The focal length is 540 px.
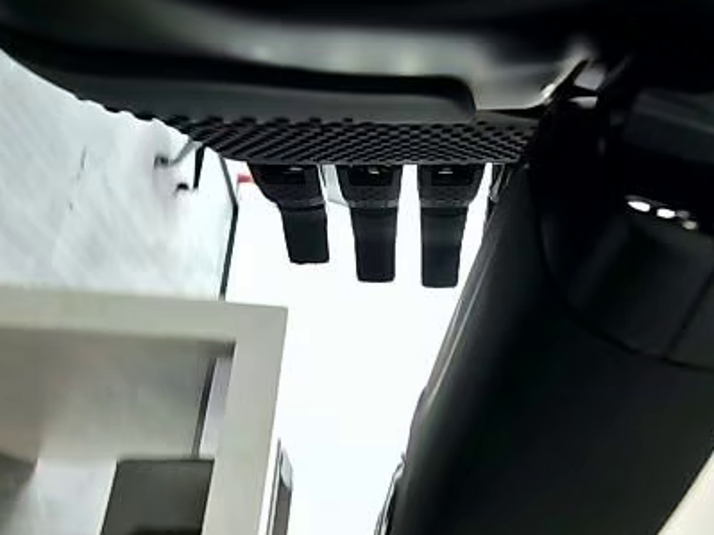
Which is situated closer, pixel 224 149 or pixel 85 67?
pixel 85 67

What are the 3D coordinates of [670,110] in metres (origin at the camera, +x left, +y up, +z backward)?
(-0.036, 0.018, -0.059)

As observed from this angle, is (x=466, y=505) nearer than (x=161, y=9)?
No

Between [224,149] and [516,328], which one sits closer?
[516,328]

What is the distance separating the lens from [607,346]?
6.7 cm

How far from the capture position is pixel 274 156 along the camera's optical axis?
0.334ft

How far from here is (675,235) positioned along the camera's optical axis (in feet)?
0.199

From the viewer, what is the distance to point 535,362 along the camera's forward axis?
7.1 cm

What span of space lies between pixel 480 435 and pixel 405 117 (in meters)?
0.048

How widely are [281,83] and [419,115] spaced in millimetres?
18

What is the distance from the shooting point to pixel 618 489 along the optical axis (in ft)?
0.246

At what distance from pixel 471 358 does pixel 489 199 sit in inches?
3.05

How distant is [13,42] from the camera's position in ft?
0.223

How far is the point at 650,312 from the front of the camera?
6.4 centimetres

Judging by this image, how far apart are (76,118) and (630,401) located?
71.52 inches

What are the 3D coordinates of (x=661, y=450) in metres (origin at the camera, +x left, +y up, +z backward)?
(-0.043, -0.026, -0.072)

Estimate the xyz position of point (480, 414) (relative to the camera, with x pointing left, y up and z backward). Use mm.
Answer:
(-19, -22, -79)

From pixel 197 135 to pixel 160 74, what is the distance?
0.93 inches

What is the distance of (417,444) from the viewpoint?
0.307ft

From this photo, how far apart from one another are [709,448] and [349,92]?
0.231 ft

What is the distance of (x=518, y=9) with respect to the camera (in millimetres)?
56
